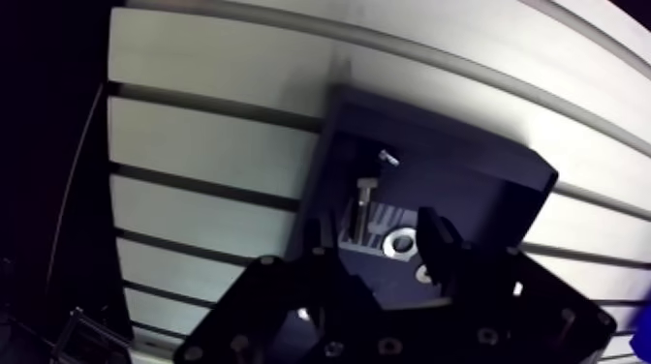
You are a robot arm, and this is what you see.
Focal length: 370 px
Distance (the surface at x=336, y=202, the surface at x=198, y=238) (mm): 91
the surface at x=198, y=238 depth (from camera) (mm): 226
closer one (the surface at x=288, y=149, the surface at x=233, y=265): surface at x=288, y=149
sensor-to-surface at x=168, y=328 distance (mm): 273
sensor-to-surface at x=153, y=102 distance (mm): 184
